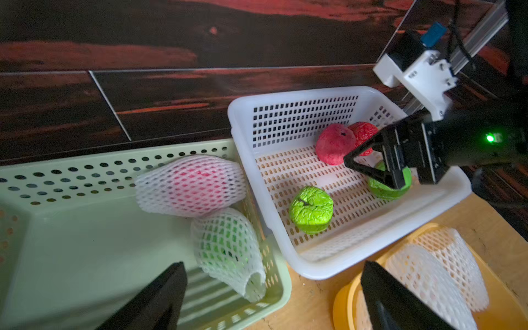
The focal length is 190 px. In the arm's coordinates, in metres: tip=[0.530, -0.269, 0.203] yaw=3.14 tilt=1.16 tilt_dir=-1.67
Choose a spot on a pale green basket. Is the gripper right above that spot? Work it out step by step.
Pale green basket: at (85, 249)
Where the gripper would land: (239, 304)
Offset right in the image ≈ -0.196 m
Offset up in the image ≈ 0.050 m
Image right, in the arm's axes = (cos(yaw), sin(yaw)) = (cos(3.14), sin(3.14)) = (-1.000, 0.002)
Image up, in the arm's axes = (-sin(yaw), cos(yaw)) = (-0.002, -1.000)
Move = offset right × image right + offset up × image up = -0.196 × (-1.000, 0.002) + 0.050 × (-0.002, -1.000) = (0.196, -0.050) m
Goal = tip + move = (0.530, -0.269) + (0.196, -0.050) = (0.726, -0.319) m
Length of the move = √(0.196² + (-0.050)²) = 0.202 m
Lined up (within 0.02 m)? 0.202 ≥ 0.02, so no
